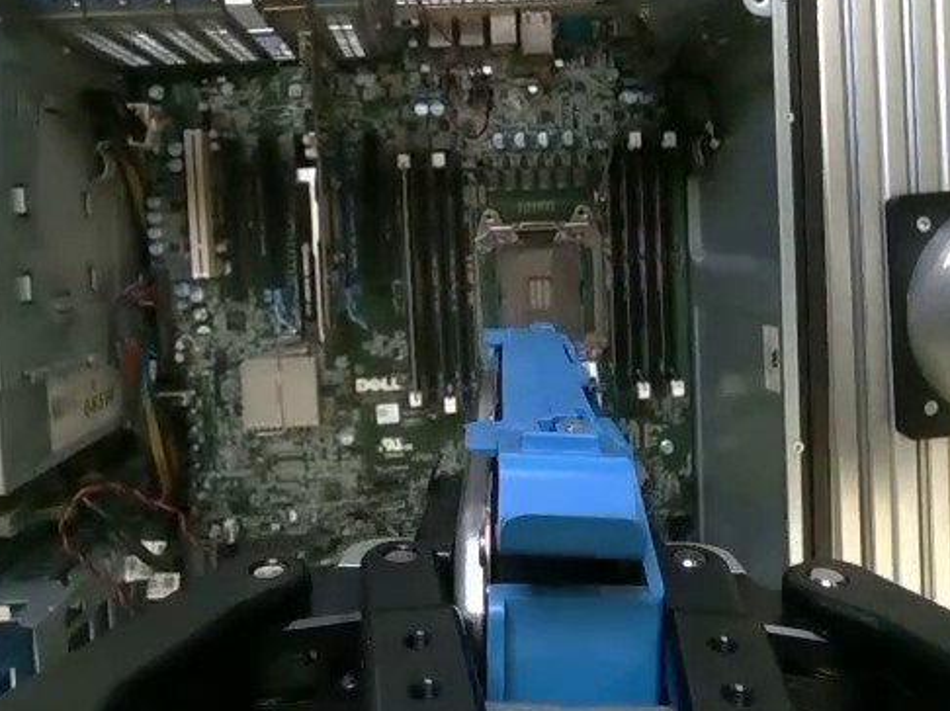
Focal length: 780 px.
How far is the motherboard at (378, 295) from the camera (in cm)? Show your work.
Physical size ≈ 31.4 cm
Edges: (163, 311), (685, 273)
Size in pixels = √((685 − 163)² + (311 − 273)²) = 523 px
Depth = focal length × physical size / size in pixels = 780 × 31.4 / 523 = 46.8 cm
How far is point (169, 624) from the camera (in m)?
0.094
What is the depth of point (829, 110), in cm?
49.3
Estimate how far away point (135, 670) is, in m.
0.086
